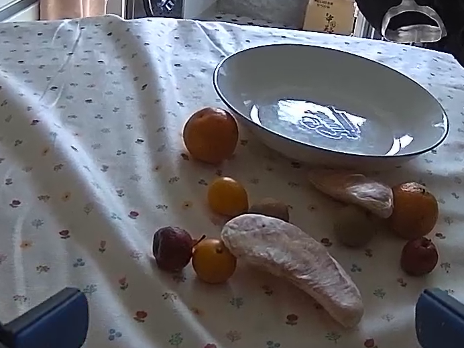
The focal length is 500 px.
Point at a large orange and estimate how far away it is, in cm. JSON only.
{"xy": [210, 133], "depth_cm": 36.0}
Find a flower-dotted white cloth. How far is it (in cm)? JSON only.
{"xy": [19, 163], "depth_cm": 34.1}
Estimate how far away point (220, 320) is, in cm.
26.1
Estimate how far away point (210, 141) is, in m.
0.361
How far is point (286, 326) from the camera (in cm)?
26.4
